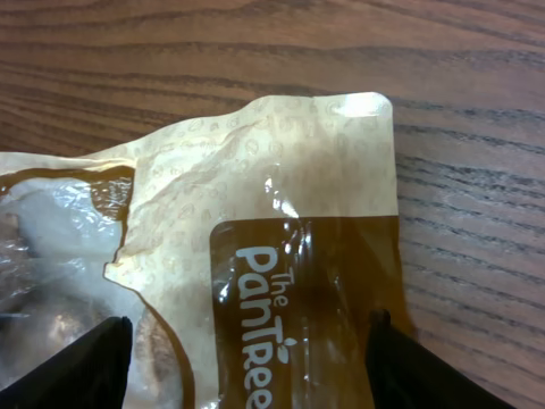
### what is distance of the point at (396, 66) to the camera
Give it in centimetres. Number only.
13.5

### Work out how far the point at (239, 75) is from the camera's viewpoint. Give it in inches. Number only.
6.0

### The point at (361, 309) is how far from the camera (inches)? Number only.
4.9

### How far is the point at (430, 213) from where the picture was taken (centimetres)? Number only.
13.0

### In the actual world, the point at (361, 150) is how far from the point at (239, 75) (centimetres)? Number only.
6.1

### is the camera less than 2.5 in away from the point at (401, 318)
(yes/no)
No

